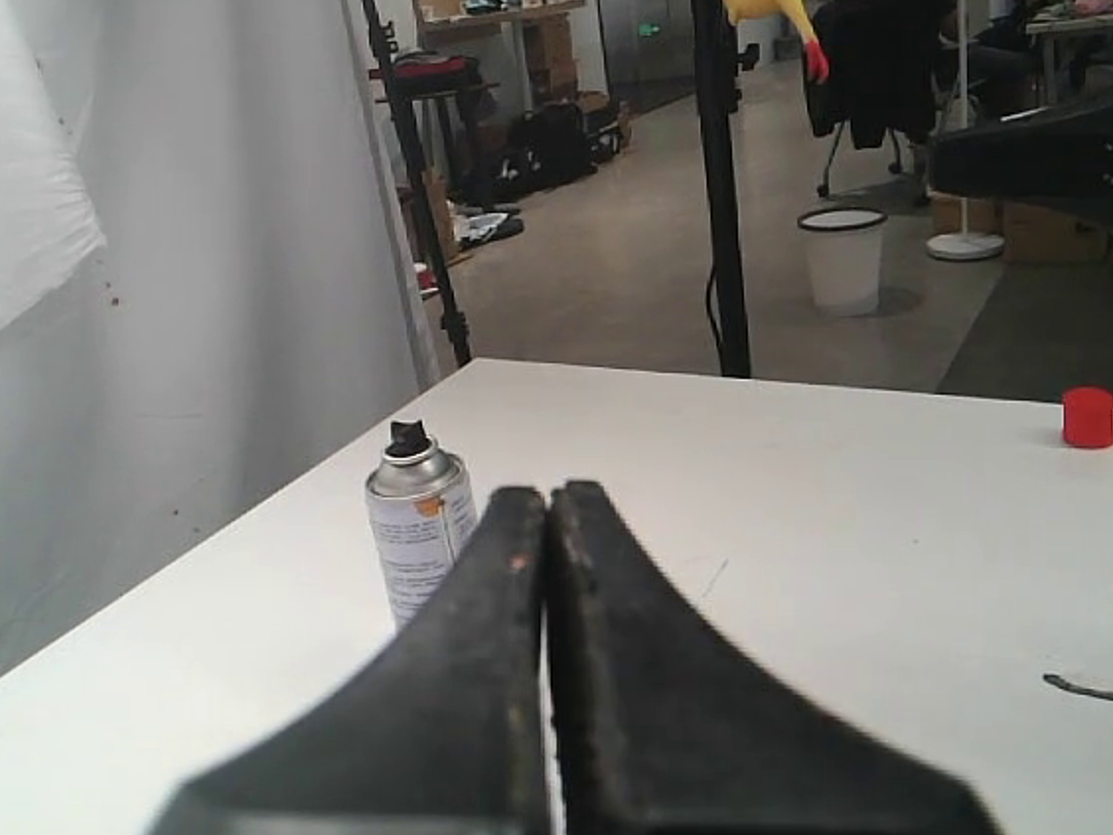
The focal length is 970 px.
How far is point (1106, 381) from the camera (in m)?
2.51
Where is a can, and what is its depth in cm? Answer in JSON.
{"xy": [419, 539], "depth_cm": 53.4}
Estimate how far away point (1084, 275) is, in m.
3.23
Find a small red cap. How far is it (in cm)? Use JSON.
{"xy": [1088, 417], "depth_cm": 71.6}
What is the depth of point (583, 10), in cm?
568.1
